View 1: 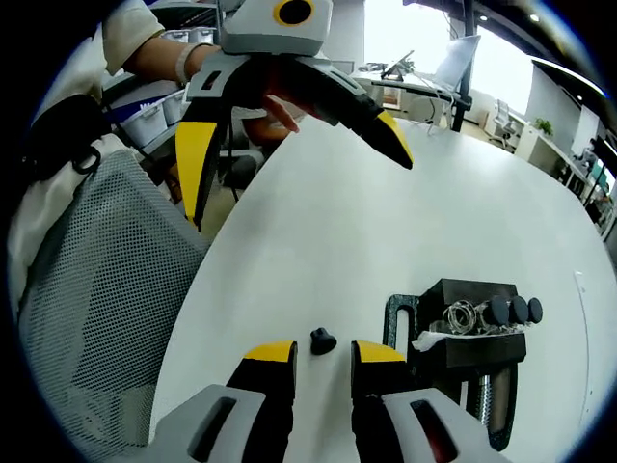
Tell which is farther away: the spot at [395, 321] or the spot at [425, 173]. the spot at [425, 173]
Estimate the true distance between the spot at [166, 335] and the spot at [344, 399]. 0.193 m
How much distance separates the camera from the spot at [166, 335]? 0.163 m
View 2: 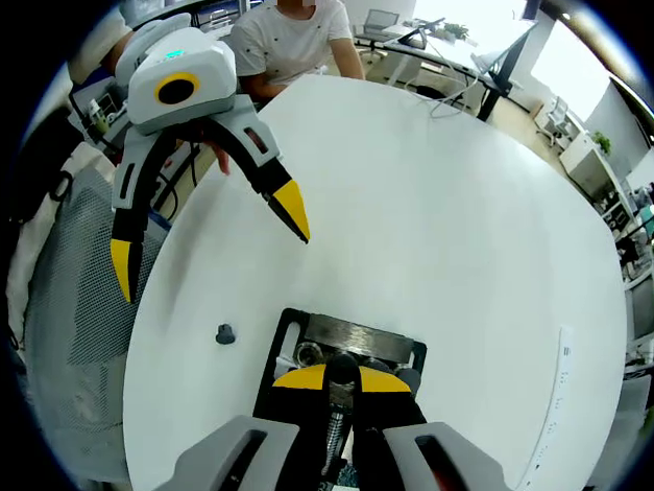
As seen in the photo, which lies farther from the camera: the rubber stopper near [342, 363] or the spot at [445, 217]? the spot at [445, 217]
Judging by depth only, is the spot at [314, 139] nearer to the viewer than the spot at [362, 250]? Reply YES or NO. NO
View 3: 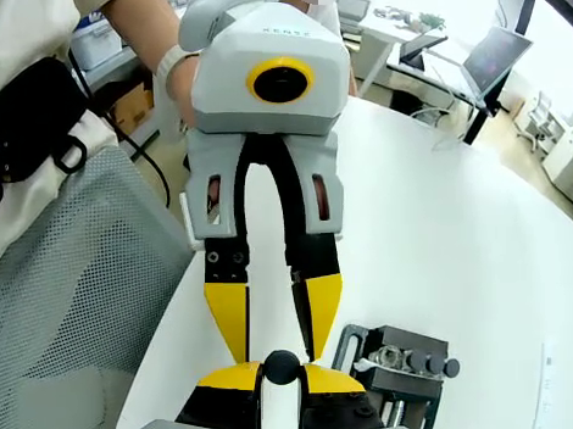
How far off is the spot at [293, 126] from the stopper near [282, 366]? 0.122 m
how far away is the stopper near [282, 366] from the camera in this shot 0.110 m
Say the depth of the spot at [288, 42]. 0.084 m
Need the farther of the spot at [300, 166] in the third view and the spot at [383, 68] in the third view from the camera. the spot at [383, 68] in the third view
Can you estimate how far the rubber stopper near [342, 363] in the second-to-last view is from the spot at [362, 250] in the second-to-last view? 0.129 m
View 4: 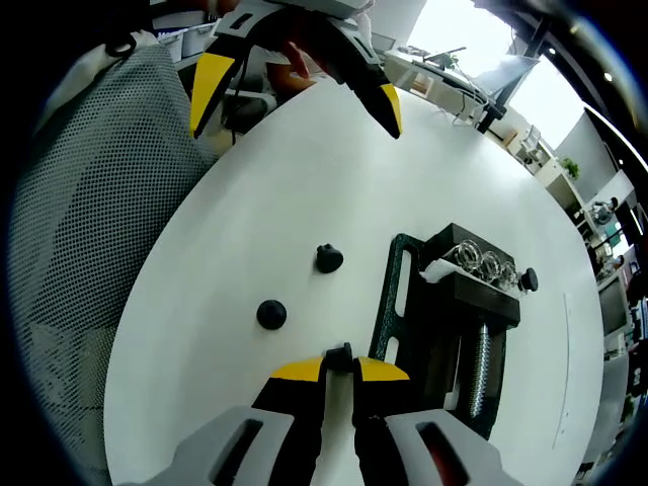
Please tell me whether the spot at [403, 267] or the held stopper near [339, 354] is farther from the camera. the spot at [403, 267]
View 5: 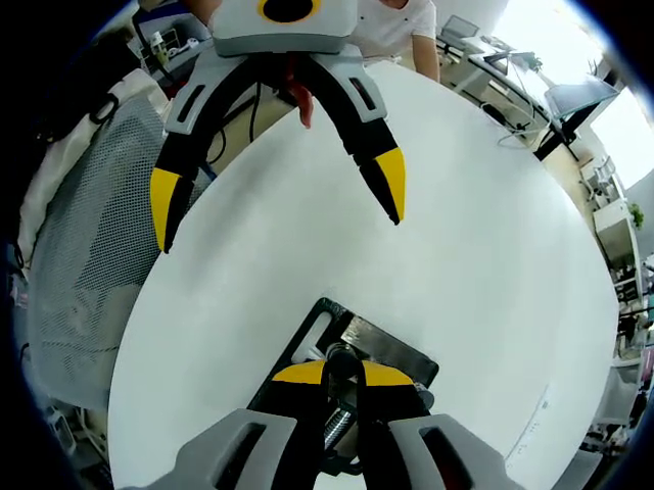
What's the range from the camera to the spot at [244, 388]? 0.167 m
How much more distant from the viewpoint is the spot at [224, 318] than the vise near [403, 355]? 0.037 m
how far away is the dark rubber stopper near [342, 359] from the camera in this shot 0.120 m
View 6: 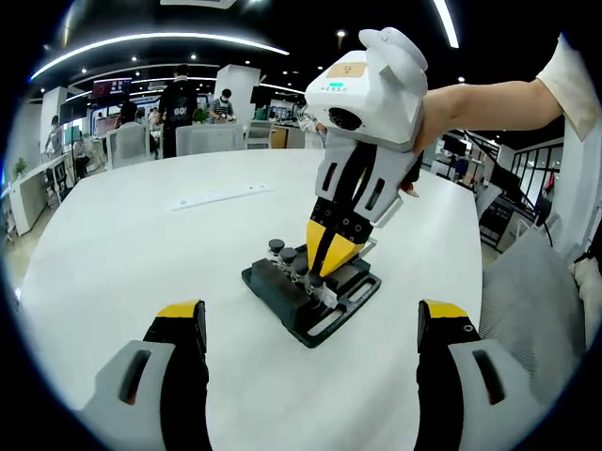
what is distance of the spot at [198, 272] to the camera 0.243 m
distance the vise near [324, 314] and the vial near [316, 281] 0.057 m
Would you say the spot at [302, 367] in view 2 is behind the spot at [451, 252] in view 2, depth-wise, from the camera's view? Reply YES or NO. NO
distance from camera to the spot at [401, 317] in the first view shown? 0.145 m
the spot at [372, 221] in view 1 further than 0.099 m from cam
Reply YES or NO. YES
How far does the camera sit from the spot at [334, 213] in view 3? 0.141 m
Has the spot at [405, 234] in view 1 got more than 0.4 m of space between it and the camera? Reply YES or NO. NO
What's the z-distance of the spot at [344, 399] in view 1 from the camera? 0.112 m
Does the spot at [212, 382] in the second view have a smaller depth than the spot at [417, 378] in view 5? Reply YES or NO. NO
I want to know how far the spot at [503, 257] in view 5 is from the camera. 0.223 m
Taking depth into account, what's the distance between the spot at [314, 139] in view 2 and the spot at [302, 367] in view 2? 0.292 m
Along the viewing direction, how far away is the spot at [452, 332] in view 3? 0.250 m
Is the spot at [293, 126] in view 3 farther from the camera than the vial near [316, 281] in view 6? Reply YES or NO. NO
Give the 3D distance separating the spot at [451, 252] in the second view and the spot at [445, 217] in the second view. 0.049 m
